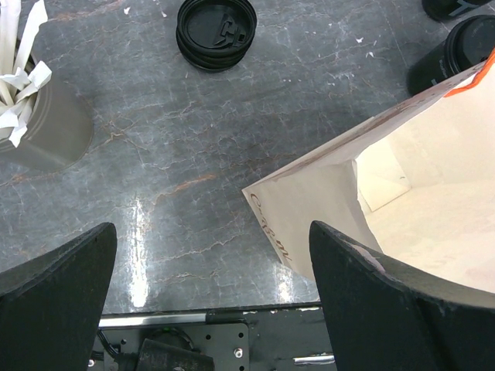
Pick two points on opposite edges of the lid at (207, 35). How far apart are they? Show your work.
Actual size ~ 9.0 cm
Edges: (176, 35), (253, 35)
Size in the image = 253 - 176 = 77 px
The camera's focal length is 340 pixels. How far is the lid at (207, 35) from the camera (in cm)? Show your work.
Distance from the camera = focal length * actual size / size in the image = 340 * 9.0 / 77 = 39.7 cm
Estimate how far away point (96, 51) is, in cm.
42.1
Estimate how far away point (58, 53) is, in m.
0.41
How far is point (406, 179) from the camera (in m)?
0.44
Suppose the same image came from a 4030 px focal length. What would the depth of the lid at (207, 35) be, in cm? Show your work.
Distance from the camera = focal length * actual size / size in the image = 4030 * 9.0 / 77 = 471.0 cm
